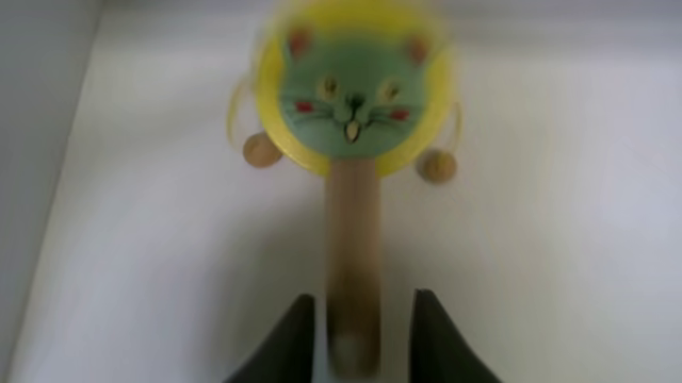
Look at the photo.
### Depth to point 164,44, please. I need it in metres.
Around 0.148 metres.

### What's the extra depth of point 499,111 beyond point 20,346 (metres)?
Around 0.033 metres.

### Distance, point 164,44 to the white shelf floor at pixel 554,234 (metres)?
Around 0.175 metres.

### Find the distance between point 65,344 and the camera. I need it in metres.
Around 0.114 metres.

